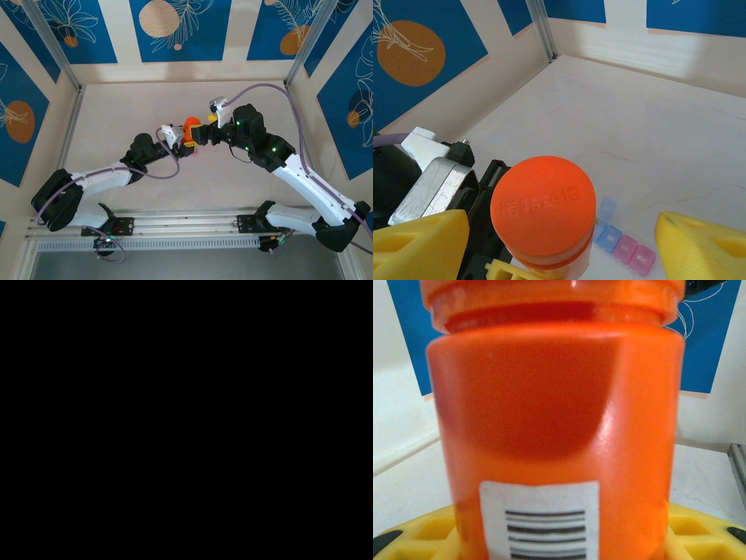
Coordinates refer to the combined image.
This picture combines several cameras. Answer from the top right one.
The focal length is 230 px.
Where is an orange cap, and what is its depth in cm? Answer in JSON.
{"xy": [543, 204], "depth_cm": 10.4}
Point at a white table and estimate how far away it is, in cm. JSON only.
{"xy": [653, 129], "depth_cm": 53.3}
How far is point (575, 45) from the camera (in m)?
0.81
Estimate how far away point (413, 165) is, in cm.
19.9
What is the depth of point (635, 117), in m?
0.57
